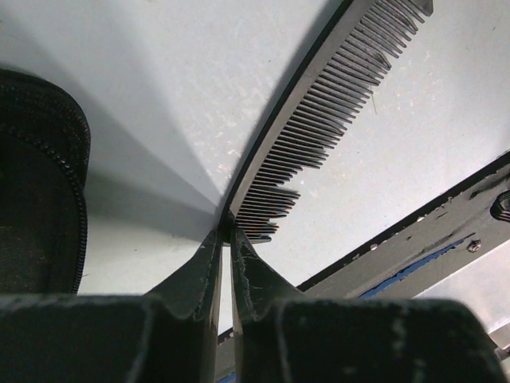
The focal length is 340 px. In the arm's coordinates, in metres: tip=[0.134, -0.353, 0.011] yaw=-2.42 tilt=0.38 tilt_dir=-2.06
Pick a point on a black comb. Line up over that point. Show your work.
Black comb: pixel (344, 67)
Going straight down, the gripper lands at: (223, 232)
Error right in the picture ≈ 0.043 m
Error up in the picture ≈ 0.069 m
Picture right, in the arm's axes = (cos(yaw), sin(yaw)) = (cos(-2.42), sin(-2.42)) = (-0.751, -0.661)
Picture up, in the arm's axes = (-sin(yaw), cos(yaw)) = (0.661, -0.751)
Move = error right · picture right + error up · picture up = 0.043 · (-0.751, -0.661) + 0.069 · (0.661, -0.751) = (0.013, -0.080) m
Target = tip + move = (0.134, -0.353) + (0.013, -0.080) = (0.147, -0.433) m
Distance to move = √(0.013² + (-0.080)²) = 0.081 m
Lined up to begin with (within 0.02 m)? 0.081 ≥ 0.02, so no
